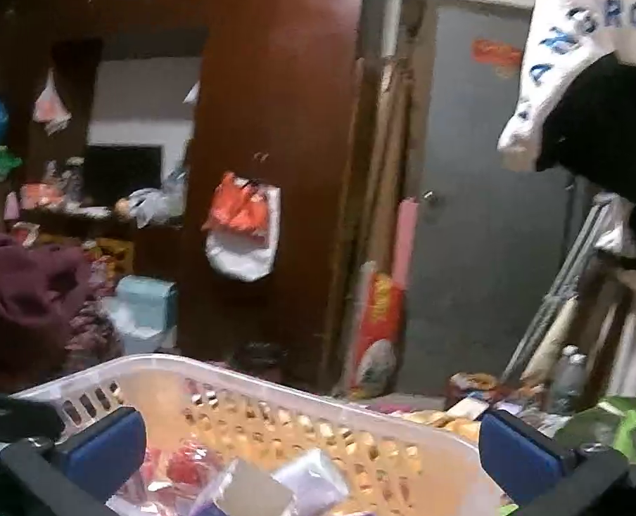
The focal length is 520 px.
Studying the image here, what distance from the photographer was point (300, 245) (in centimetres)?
241.4

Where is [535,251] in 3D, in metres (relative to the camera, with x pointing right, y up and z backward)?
(1.084, 0.044, -2.472)

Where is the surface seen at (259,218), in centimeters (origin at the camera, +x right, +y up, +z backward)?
(-26.7, 18.2, -238.2)

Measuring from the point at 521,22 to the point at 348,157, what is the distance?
1179 millimetres

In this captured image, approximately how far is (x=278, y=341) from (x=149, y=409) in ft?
6.86

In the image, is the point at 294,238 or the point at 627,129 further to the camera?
the point at 294,238

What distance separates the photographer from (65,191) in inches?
118.21

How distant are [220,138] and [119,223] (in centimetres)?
76.7

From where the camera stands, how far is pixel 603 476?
0.07 metres

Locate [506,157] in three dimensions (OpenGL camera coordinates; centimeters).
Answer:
(41.3, 22.5, -108.8)

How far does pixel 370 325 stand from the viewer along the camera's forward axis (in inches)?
99.26

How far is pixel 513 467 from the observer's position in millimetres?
104

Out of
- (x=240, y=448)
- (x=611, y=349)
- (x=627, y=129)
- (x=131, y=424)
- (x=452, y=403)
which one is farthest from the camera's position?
(x=452, y=403)

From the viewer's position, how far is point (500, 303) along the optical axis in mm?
2521

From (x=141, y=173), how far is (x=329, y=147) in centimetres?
121.1

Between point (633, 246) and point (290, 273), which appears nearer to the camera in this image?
point (633, 246)

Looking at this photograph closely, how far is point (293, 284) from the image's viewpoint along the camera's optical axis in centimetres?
243.7

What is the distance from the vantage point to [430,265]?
258.7cm

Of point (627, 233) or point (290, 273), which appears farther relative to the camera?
point (290, 273)

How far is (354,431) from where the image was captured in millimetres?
356

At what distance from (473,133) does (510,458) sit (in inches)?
100.83

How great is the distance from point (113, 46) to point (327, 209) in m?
1.73

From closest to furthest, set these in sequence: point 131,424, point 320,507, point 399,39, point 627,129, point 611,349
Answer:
point 131,424 → point 320,507 → point 627,129 → point 611,349 → point 399,39
